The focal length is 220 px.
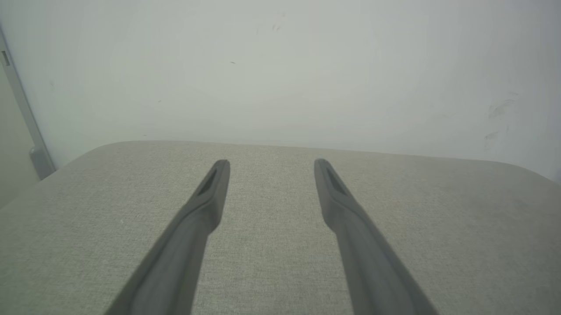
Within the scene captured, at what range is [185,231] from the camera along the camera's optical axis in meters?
0.07

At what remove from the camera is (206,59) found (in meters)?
0.57

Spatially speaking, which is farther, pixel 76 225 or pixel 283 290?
pixel 76 225

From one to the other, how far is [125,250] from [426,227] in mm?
371

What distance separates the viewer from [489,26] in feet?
1.79

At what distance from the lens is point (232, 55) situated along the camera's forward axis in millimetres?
564

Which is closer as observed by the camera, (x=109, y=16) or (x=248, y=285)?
(x=248, y=285)

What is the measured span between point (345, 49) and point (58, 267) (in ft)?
2.17

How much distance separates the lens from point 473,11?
0.53 meters

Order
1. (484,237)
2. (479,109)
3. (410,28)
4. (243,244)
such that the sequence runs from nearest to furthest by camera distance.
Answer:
1. (243,244)
2. (484,237)
3. (410,28)
4. (479,109)

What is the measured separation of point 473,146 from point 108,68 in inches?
45.40

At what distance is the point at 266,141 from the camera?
0.67 m

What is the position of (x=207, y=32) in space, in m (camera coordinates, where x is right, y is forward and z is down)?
(-0.182, 0.539, -0.298)

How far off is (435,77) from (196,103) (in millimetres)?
691

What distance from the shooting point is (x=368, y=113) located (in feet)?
2.11

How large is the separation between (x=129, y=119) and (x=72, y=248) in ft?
1.67

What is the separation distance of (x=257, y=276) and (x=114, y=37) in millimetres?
663

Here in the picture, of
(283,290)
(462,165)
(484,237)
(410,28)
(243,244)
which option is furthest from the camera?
(410,28)

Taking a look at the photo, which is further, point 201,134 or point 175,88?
point 201,134

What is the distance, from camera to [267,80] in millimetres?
594

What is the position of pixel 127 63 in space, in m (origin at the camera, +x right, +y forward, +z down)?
(-0.408, 0.564, -0.232)

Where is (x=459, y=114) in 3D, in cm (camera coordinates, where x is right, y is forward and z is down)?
(56.6, 65.4, -10.9)

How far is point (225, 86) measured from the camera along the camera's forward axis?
1.965 ft
